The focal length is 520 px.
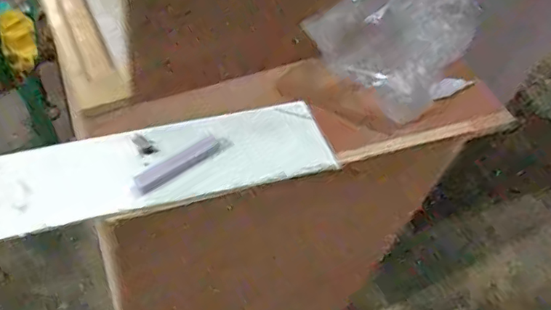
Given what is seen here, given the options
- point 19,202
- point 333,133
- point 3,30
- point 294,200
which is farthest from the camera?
point 3,30

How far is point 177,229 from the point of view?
63.8 cm

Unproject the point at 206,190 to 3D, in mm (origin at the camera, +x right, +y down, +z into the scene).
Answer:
(-86, 45, 645)

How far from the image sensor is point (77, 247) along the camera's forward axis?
1.977 ft

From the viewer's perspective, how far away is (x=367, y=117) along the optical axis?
768mm

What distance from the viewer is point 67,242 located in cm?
59.8

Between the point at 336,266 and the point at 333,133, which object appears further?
the point at 333,133

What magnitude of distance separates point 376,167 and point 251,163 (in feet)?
0.543

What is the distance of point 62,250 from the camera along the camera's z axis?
0.597 metres

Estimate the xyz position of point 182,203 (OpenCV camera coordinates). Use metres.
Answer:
(-0.115, 0.060, 0.635)

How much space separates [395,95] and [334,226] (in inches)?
8.08

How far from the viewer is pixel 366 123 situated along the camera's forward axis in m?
0.770

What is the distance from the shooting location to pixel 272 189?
2.190ft

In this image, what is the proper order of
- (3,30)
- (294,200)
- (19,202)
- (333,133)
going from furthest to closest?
(3,30) > (333,133) > (294,200) > (19,202)

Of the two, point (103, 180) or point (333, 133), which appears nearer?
point (103, 180)

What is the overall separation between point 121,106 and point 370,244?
1.241ft

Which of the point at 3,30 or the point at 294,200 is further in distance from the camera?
the point at 3,30

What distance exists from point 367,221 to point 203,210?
0.209 meters

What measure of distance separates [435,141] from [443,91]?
0.089m

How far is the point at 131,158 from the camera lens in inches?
25.36

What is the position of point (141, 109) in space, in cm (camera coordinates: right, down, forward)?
(-19.5, -6.6, 73.7)

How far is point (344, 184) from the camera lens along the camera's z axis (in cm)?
69.6

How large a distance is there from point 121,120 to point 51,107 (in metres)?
0.962
